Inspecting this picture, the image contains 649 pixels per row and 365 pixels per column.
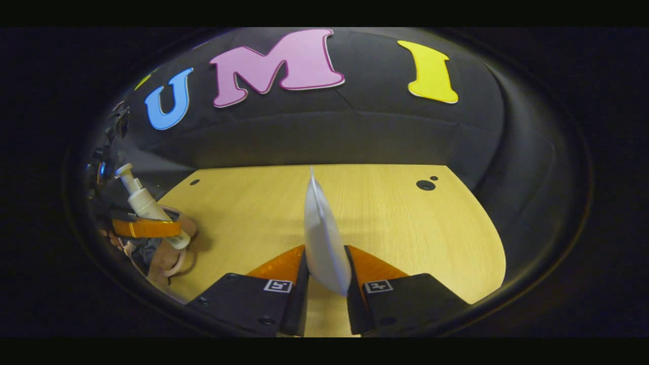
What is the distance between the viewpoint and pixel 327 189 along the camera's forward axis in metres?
0.38

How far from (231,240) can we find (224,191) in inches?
9.34

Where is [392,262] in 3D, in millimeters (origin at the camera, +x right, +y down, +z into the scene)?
(109, 123, 204)

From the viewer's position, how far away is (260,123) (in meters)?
0.39

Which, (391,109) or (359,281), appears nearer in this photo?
(359,281)

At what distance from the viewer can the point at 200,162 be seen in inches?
20.98

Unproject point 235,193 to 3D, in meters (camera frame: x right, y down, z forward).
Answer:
(-0.270, -0.005, 0.403)

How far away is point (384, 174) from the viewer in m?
0.42

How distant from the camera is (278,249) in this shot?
0.25m

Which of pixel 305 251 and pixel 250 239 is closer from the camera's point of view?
pixel 305 251

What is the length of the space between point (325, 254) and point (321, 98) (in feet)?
1.30

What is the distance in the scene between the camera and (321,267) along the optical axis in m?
0.10

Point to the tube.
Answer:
(322, 243)

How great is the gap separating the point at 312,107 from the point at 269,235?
368 mm

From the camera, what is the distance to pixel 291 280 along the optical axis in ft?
0.27

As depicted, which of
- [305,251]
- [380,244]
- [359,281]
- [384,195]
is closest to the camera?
[359,281]

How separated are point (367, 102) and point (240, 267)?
507 mm

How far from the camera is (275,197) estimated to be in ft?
1.23
